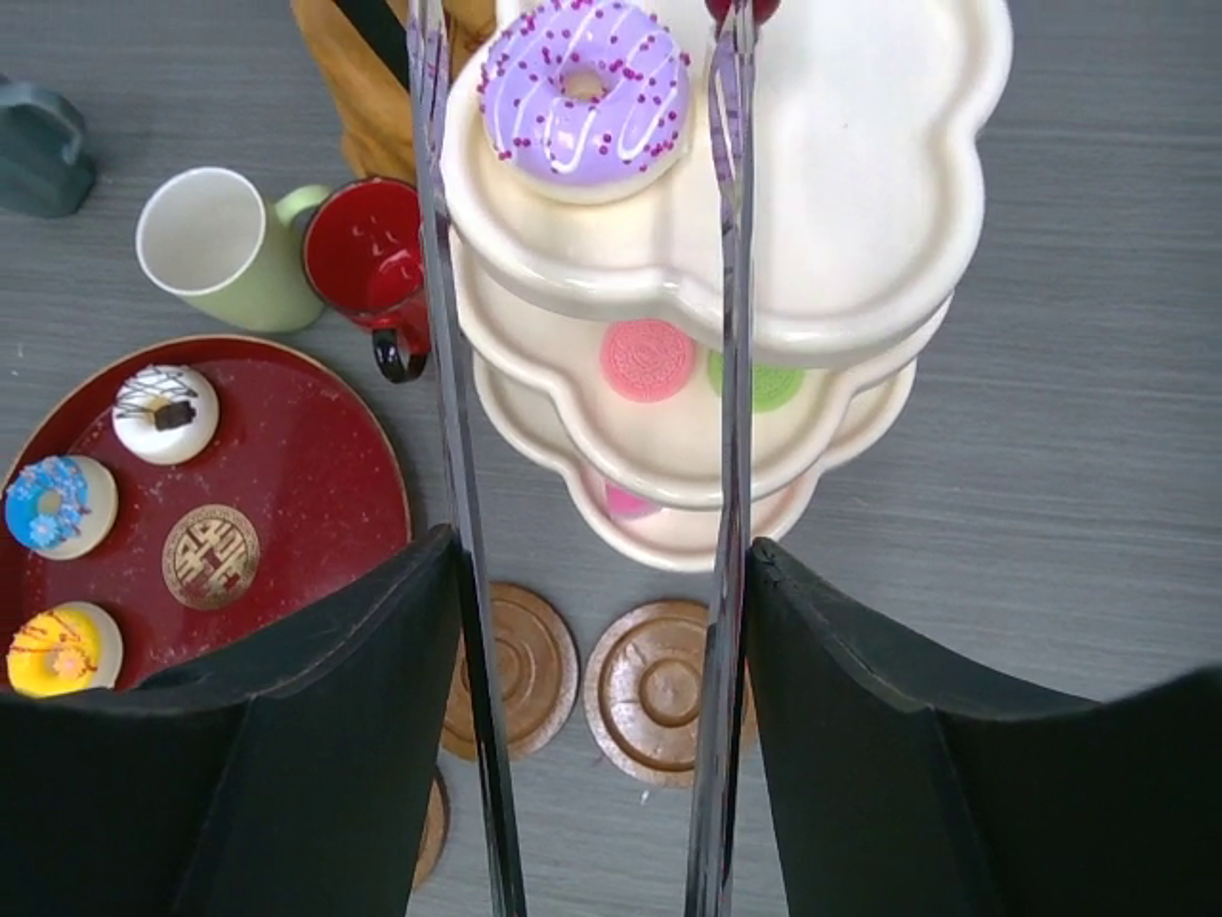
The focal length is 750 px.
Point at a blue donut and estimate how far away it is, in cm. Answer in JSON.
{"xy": [41, 530], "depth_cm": 48.0}
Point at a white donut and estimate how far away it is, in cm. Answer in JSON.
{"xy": [172, 400], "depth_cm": 49.4}
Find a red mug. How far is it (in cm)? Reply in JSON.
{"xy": [363, 256], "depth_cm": 49.7}
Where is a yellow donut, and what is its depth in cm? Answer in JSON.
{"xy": [65, 650], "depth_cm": 46.8}
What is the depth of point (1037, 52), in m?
0.51
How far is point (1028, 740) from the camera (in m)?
0.05
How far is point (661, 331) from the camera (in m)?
0.36
